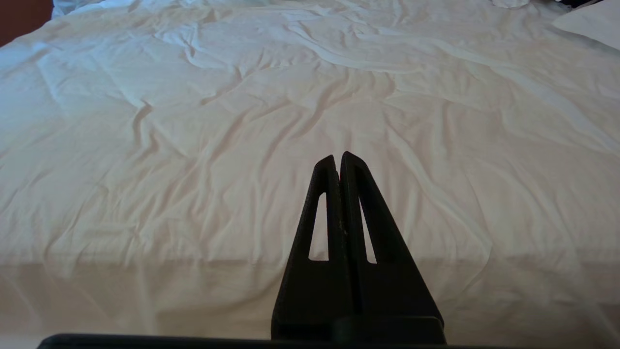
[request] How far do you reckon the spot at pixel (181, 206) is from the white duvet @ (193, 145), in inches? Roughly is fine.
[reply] 5 in.
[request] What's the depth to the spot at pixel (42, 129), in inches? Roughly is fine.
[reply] 20 in.
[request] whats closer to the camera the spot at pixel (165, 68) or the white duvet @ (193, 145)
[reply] The white duvet @ (193, 145).
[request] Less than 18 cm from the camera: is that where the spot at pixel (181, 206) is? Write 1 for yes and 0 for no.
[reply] 0
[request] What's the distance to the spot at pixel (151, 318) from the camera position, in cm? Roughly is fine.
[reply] 40 cm.
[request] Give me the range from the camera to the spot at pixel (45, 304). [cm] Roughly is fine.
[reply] 41 cm.
